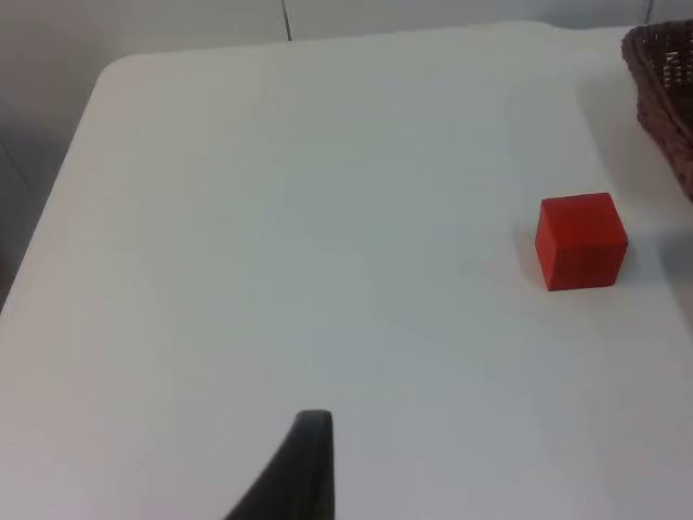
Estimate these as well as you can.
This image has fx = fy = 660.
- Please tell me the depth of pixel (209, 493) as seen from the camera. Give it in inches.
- Roughly 16.2 inches.
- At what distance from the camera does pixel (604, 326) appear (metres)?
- Depth: 0.468 metres.
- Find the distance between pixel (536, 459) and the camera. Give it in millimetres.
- About 409 millimetres from the camera.
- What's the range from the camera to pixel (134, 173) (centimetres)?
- It's roughly 62.2 centimetres from the lens.
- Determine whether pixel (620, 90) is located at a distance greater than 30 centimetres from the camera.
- yes
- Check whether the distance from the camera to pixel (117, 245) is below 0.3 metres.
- no
